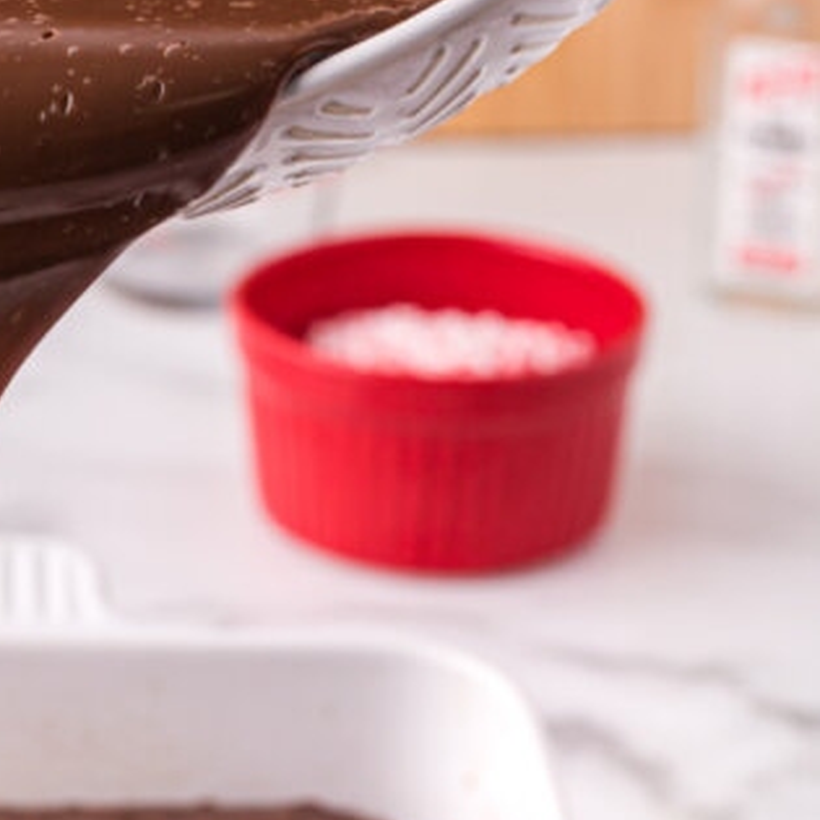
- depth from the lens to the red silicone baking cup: 1.051 m.
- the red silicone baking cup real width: 0.084 m.
